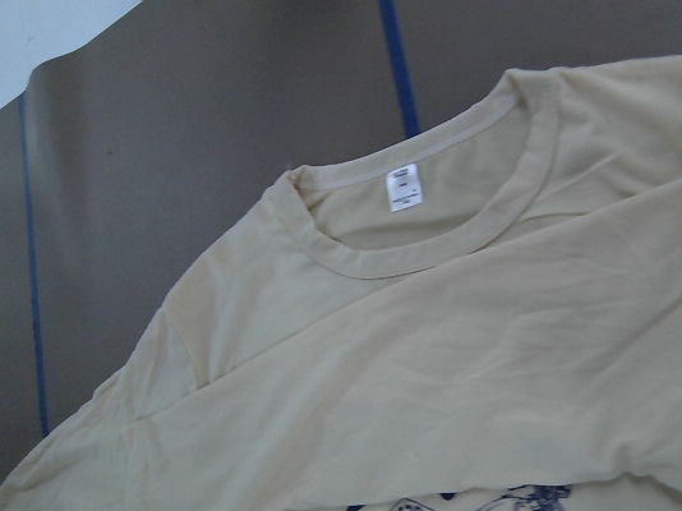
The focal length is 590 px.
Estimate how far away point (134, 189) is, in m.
0.49
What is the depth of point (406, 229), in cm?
35.8
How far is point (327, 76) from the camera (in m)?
0.40
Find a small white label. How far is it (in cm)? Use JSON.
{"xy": [404, 188], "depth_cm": 36.1}
